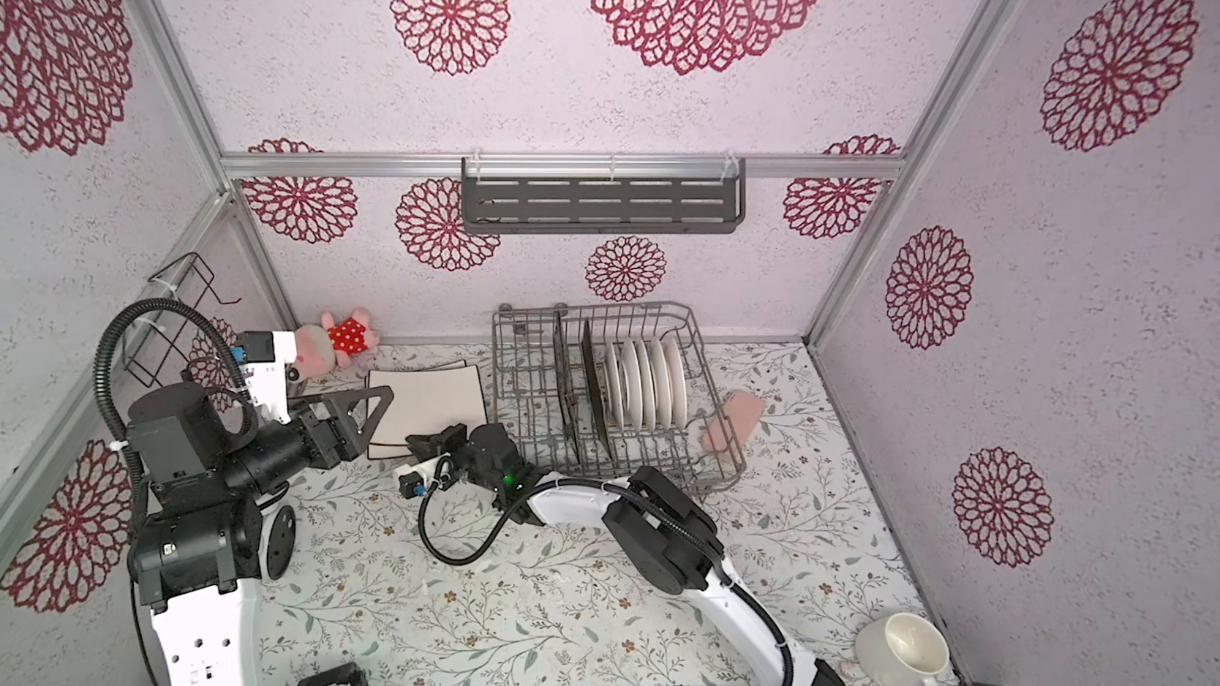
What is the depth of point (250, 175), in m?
0.981
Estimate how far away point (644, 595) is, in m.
0.874
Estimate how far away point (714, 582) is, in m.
0.630
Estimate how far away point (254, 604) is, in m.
0.433
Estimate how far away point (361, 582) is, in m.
0.887
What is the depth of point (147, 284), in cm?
78.7
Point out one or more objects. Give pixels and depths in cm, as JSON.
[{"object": "pink sponge", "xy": [742, 408], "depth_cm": 109.6}, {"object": "white ceramic mug", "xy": [905, 651], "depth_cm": 80.3}]
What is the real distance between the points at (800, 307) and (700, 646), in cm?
77.9
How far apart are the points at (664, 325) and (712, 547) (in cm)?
71.8
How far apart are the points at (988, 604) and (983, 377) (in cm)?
33.6
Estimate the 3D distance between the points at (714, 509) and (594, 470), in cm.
22.4
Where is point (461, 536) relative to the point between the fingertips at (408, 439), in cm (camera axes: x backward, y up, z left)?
0.2, -16.8, -9.1
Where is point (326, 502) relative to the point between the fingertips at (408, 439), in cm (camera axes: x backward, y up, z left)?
-3.8, -11.8, 15.6
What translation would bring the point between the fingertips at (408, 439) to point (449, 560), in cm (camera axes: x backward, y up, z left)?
12.2, -17.3, -9.0
